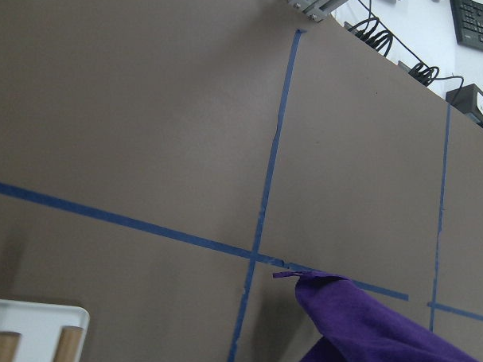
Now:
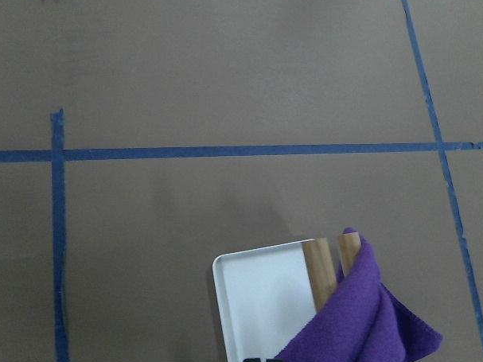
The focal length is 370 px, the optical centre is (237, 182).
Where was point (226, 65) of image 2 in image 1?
[77, 114]
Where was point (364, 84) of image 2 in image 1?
[207, 179]
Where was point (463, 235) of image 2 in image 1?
[238, 342]
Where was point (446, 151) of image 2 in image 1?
[257, 262]
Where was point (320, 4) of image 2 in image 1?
[200, 93]
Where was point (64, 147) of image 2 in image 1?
out of view
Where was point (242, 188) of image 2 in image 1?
[35, 237]
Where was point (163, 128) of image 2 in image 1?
out of view
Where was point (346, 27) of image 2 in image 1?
[215, 122]
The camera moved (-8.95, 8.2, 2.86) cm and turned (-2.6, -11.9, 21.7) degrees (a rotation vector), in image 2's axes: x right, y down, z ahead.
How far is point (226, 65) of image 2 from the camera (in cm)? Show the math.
In image 1: (77, 114)
Lens distortion: small
With the camera's turn undone = (77, 114) rotated by (2.6, 11.9, -21.7) degrees = (144, 149)
Parallax in y = 149 - 65 = 84 px
Pixels from centre = 149 - 182 = -33 px
Depth = (focal length · move down - pixels from centre · move ahead) / parallax = (370 · 8.2 - (-33) · 2.86) / 84 = (3034 - (-94.38)) / 84 = 3128.38 / 84 = 37.2 cm
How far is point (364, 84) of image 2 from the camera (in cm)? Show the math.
In image 1: (207, 179)
Lens distortion: small
With the camera's turn undone = (207, 179) rotated by (2.6, 11.9, -21.7) degrees = (280, 159)
Parallax in x = 280 - 364 = -84 px
Pixels from centre = 280 - 237 = 43 px
Depth = (focal length · move right - pixels from centre · move ahead) / parallax = (370 · (-8.95) - 43 · 2.86) / (-84) = (-3311.5 - 122.98) / (-84) = -3434.48 / (-84) = 40.9 cm
